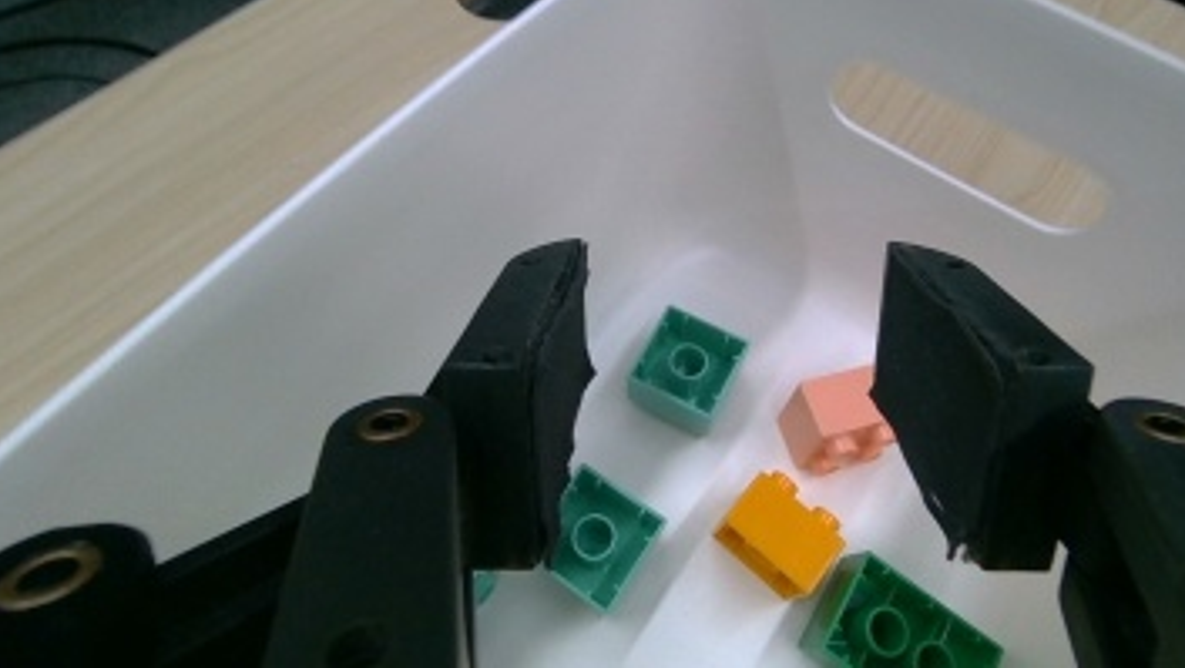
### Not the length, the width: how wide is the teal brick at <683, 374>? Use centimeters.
about 3.1 cm

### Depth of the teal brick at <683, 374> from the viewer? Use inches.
about 9.8 in

